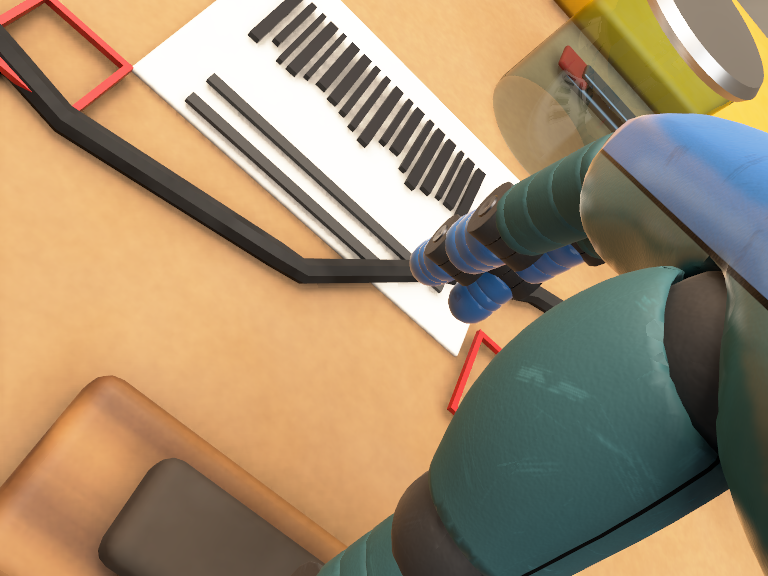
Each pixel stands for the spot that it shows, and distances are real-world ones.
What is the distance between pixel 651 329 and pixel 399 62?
1.225ft

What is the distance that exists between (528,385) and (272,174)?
0.838 feet

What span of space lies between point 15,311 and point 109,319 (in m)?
0.031

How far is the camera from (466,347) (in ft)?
1.212

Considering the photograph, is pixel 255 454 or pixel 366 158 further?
pixel 366 158

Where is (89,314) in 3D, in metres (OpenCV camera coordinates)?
(-0.105, 0.009, 0.257)

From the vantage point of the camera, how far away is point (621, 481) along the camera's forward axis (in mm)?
83

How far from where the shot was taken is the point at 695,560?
0.415 meters

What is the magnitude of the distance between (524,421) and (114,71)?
27.5 cm

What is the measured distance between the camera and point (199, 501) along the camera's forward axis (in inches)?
8.46

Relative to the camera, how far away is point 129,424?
228 millimetres

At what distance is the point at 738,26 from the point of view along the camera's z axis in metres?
0.430

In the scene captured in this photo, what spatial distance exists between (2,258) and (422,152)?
228 millimetres

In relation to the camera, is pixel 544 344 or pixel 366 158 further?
pixel 366 158

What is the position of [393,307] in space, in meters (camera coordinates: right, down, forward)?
(0.005, 0.009, 0.349)

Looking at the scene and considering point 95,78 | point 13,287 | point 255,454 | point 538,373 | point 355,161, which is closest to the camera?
point 538,373

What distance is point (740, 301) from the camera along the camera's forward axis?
0.244 ft

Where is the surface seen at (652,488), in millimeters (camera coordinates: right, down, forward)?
(31, 23, 82)

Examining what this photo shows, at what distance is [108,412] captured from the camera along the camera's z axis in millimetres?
225

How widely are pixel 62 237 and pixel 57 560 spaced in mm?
115

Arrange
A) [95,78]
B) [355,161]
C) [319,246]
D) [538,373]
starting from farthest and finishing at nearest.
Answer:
[355,161] > [319,246] > [95,78] > [538,373]

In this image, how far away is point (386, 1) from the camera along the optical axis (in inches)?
17.73

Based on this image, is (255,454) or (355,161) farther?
(355,161)
